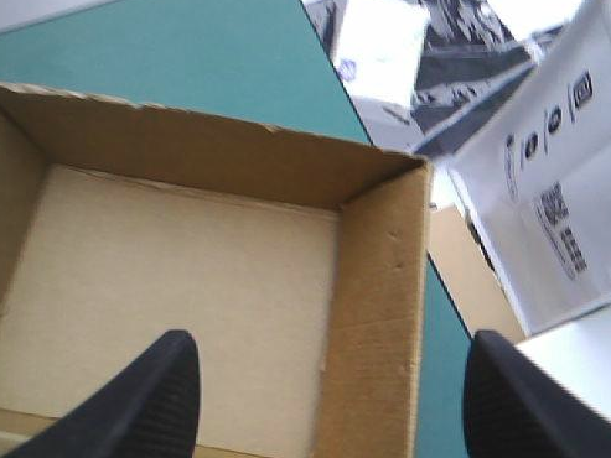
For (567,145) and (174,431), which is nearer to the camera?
(174,431)

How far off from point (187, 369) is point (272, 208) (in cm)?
36.4

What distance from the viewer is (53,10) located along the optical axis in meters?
0.57

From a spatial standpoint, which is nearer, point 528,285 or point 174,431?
point 174,431

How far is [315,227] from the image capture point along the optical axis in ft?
1.54

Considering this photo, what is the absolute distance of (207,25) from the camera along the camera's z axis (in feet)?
1.75

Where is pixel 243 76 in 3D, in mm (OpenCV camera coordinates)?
(-53, -130, 519)

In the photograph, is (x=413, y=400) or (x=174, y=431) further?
(x=413, y=400)

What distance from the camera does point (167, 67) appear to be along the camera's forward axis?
518 mm

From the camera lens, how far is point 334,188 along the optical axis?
1.434 feet

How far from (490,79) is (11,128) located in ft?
1.64

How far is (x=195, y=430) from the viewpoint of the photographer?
120 millimetres

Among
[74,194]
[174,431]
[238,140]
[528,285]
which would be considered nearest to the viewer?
[174,431]

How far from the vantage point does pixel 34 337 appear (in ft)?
1.43

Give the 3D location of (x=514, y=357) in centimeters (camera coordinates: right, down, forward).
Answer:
(3.6, 2.2, 10.6)

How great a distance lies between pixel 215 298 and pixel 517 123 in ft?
1.02

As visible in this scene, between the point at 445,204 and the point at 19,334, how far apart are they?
16.14 inches

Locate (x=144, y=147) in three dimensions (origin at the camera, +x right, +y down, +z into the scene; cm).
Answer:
(-11.1, -5.6, 42.4)

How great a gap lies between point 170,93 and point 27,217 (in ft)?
0.49

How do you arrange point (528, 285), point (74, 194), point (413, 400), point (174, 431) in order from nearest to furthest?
point (174, 431) → point (413, 400) → point (74, 194) → point (528, 285)

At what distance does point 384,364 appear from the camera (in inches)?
14.11

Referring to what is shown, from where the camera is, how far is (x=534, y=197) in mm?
542

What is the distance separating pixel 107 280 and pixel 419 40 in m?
0.45
